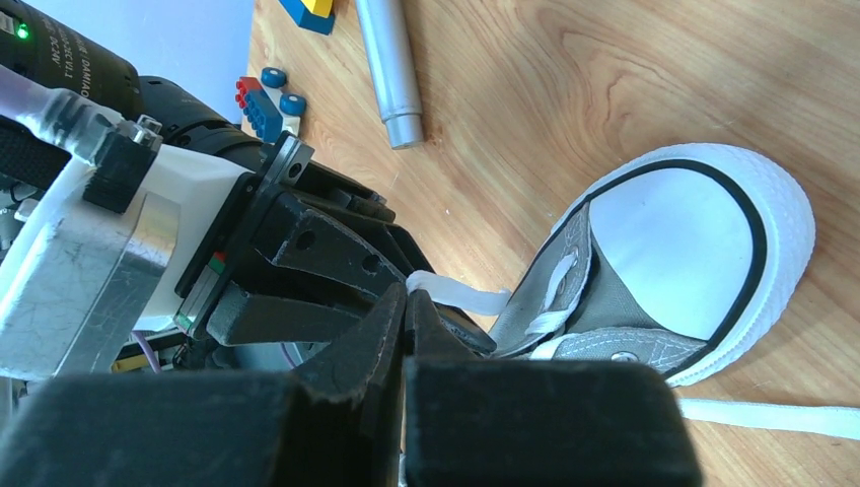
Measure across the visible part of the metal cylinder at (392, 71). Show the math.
Real span: about 3.0 cm
Edge pixels: (373, 76), (413, 67)
Span in pixels = sqrt((413 - 373)^2 + (76 - 67)^2) = 41 px
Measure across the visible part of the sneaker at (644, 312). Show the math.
Real span: about 8.1 cm
Edge pixels: (583, 195), (681, 384)
Span in pixels = sqrt((681 - 583)^2 + (384 - 195)^2) = 213 px
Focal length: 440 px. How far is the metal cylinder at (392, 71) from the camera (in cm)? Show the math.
Distance from the camera = focal length * real span / span in pixels = 440 * 3.0 / 41 = 32.2 cm
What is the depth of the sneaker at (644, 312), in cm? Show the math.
Distance from the camera = focal length * real span / span in pixels = 440 * 8.1 / 213 = 16.7 cm
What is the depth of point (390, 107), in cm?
30.8
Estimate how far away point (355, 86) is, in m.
0.40
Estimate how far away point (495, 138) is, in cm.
27.2
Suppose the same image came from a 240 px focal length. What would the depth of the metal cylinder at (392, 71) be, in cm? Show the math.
Distance from the camera = focal length * real span / span in pixels = 240 * 3.0 / 41 = 17.6 cm
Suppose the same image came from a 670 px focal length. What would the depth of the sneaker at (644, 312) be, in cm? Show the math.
Distance from the camera = focal length * real span / span in pixels = 670 * 8.1 / 213 = 25.5 cm
